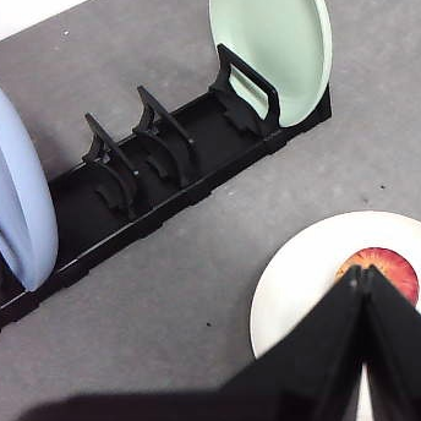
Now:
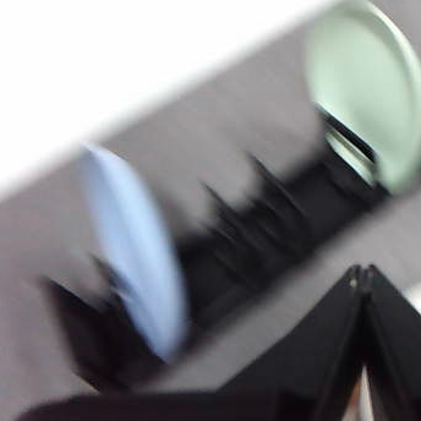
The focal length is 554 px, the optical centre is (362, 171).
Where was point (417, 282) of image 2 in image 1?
[316, 221]
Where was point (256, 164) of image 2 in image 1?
[145, 96]
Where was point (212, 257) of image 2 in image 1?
[93, 192]
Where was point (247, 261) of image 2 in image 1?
[134, 195]
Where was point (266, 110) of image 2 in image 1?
[157, 42]
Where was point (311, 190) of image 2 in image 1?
[205, 126]
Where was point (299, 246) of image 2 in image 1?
[191, 182]
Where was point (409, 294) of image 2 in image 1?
[304, 230]
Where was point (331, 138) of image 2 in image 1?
[228, 74]
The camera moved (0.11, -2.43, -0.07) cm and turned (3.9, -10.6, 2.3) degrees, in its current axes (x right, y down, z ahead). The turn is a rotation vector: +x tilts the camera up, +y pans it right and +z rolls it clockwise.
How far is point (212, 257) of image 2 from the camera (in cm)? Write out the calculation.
Same point in image 1: (93, 192)
Lens distortion: small
With the camera's turn undone = (93, 192) rotated by (-3.9, 10.6, -2.3) degrees = (211, 235)
Parallax in y = 235 - 257 = -22 px
Pixels from centre = 235 - 171 = 64 px
Depth = (focal length * move down - pixels from centre * move ahead) / parallax = (554 * (-2.43) - 64 * (-0.07)) / (-22) = (-1346.22 - (-4.48)) / (-22) = -1341.74 / (-22) = 61.0 cm
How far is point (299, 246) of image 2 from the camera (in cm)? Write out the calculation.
Same point in image 1: (191, 182)
Lens distortion: small
With the camera's turn undone = (191, 182) rotated by (-3.9, 10.6, -2.3) degrees = (299, 223)
Parallax in y = 223 - 246 = -23 px
Pixels from centre = 223 - 171 = 52 px
Depth = (focal length * move down - pixels from centre * move ahead) / parallax = (554 * (-2.43) - 52 * (-0.07)) / (-23) = (-1346.22 - (-3.64)) / (-23) = -1342.58 / (-23) = 58.4 cm
